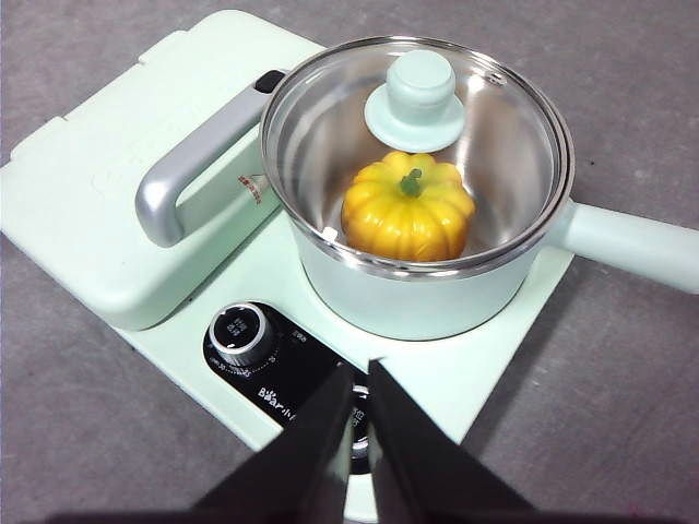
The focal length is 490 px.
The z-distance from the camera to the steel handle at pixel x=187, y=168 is 0.282 meters.
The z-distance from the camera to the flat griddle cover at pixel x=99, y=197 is 0.320 meters.
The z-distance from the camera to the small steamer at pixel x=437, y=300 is 0.245 meters.
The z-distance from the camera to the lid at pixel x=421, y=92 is 0.224 meters.
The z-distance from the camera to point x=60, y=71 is 0.529 meters.
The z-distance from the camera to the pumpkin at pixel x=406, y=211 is 0.281 meters.
